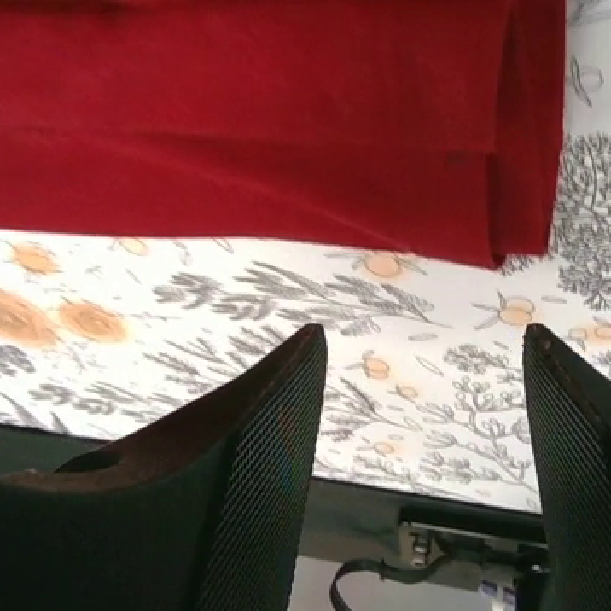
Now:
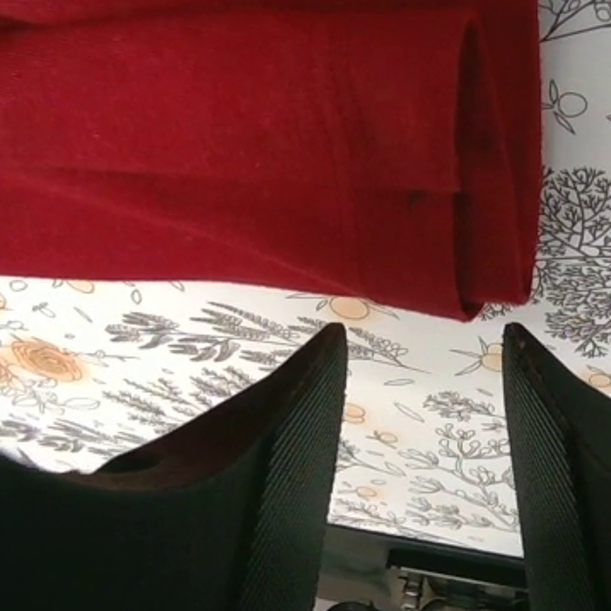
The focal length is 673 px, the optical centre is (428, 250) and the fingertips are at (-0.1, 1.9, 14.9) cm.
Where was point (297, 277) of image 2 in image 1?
[345, 231]
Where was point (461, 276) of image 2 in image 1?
[492, 229]
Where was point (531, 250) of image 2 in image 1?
[550, 209]
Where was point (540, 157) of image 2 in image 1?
[561, 126]
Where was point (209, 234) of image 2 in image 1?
[268, 192]
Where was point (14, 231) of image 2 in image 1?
[86, 192]
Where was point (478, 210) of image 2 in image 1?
[509, 171]
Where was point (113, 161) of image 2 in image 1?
[194, 126]
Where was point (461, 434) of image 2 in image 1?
[476, 387]
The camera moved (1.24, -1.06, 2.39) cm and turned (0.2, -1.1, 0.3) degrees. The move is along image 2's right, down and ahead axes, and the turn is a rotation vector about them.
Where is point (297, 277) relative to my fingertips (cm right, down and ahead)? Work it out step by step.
Same point in image 1: (345, 231)
Lens distortion: small
Without the rotation = (345, 231) rotated by (-0.2, 1.1, -0.3) degrees = (358, 234)
Disparity in x = 358 - 297 = 61 px
Pixels from centre = 358 - 428 = -70 px
Depth = (focal length * move right - pixels from centre * move ahead) / disparity = (673 * 1.24 - (-70) * 2.39) / 61 = (834.52 - (-167.3)) / 61 = 1001.82 / 61 = 16.4 cm
Right of the camera = (x - centre x) * depth / focal length = (297 - 428) * 16.4 / 673 = -3.2 cm
Down from the camera = (y - centre y) * depth / focal length = (277 - 250) * 16.4 / 673 = 0.7 cm
From the fingertips = (right, down, depth) - fingertips = (-3.2, 0.7, 16.4) - (-0.1, 1.9, 14.9) = (-3.1, -1.2, 1.5) cm
Would closing now pinch that exact spot? no
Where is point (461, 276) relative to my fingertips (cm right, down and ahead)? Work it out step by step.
Same point in image 1: (492, 229)
Lens distortion: small
Without the rotation = (492, 229) rotated by (-0.2, 1.1, -0.3) degrees = (505, 231)
Disparity in y = 231 - 276 = -45 px
Pixels from centre = 231 - 250 = -19 px
Depth = (focal length * move down - pixels from centre * move ahead) / disparity = (673 * (-1.06) - (-19) * 2.39) / (-45) = (-713.38 - (-45.41)) / (-45) = -667.97 / (-45) = 14.8 cm
Right of the camera = (x - centre x) * depth / focal length = (461 - 428) * 14.8 / 673 = 0.7 cm
Down from the camera = (y - centre y) * depth / focal length = (276 - 250) * 14.8 / 673 = 0.6 cm
From the fingertips = (right, down, depth) - fingertips = (0.7, 0.6, 14.8) - (-0.1, 1.9, 14.9) = (0.8, -1.3, -0.1) cm
Would closing now pinch that exact spot? maybe
